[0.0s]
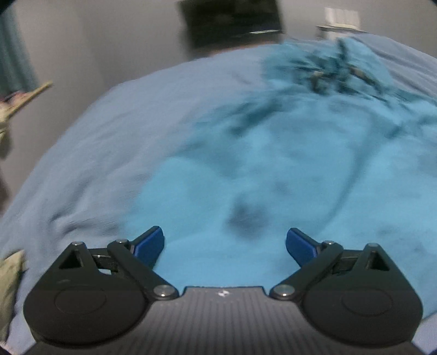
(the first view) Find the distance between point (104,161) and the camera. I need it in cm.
34.3 centimeters.
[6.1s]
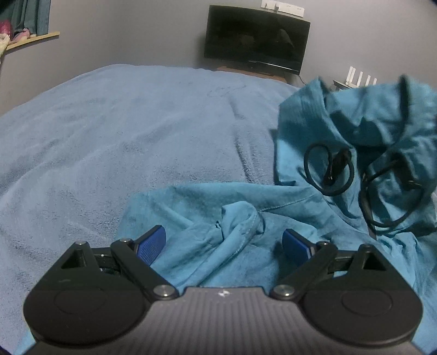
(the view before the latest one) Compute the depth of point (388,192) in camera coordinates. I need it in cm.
20.0 centimeters.
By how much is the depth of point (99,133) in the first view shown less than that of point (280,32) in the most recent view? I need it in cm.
71.5 centimeters.
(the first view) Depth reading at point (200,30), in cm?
137.8 centimeters.
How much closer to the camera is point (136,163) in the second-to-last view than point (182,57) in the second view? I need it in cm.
133.1 centimeters.
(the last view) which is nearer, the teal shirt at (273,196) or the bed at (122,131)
The teal shirt.
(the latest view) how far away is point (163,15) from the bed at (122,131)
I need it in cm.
188.0 centimeters.
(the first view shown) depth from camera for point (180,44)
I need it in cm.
161.2 centimeters.
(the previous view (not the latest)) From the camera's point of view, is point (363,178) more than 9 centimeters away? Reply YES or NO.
YES.
